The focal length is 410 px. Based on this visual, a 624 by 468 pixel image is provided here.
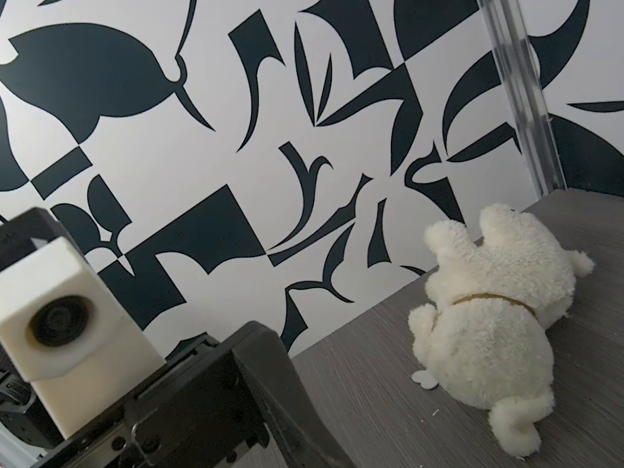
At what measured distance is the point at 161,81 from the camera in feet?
2.030

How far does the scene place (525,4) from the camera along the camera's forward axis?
70.0 centimetres

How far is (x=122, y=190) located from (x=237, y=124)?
211 mm

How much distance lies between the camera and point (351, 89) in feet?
2.307

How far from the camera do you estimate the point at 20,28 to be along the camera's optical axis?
548 mm

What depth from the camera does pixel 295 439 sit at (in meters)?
0.146

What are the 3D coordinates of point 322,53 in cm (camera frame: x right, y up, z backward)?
(0.7, 25.3, -67.7)

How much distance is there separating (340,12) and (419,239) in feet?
1.237

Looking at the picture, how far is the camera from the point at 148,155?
63.8 cm

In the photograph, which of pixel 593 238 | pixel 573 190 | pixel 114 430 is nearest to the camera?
pixel 114 430

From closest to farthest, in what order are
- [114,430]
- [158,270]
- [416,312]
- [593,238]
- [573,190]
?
[114,430] < [416,312] < [593,238] < [158,270] < [573,190]

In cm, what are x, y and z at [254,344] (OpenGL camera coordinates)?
(-2.5, -4.4, -17.0)

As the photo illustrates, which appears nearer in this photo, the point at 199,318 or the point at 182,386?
the point at 182,386

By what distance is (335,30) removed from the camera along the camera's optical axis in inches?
26.58

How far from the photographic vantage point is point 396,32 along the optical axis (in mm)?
702

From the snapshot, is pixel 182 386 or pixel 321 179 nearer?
pixel 182 386

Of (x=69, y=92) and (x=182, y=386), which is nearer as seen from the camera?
(x=182, y=386)

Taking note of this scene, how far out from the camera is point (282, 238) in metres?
0.733

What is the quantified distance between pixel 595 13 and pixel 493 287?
14.22 inches

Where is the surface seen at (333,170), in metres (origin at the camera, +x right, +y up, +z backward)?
(0.027, 0.096, -0.728)

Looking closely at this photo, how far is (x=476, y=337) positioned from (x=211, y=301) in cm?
45.1

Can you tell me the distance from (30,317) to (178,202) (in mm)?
579

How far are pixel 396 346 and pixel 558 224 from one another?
0.948ft
